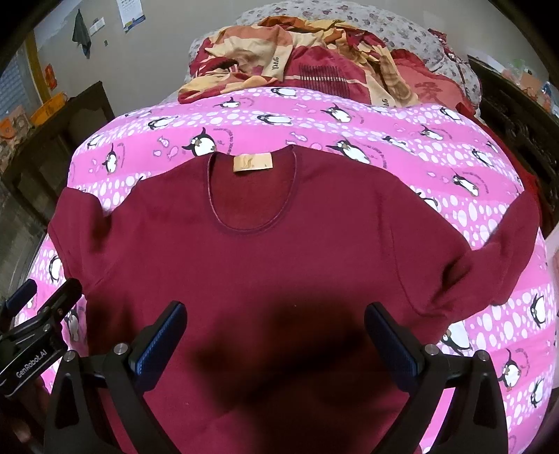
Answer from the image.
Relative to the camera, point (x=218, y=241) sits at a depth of 21.3 centimeters.
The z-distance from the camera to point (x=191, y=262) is 20.6 centimeters.
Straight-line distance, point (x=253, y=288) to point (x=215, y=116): 26.4 centimeters.
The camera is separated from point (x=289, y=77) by 51.8 centimeters.
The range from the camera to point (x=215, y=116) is 28.2 centimeters.
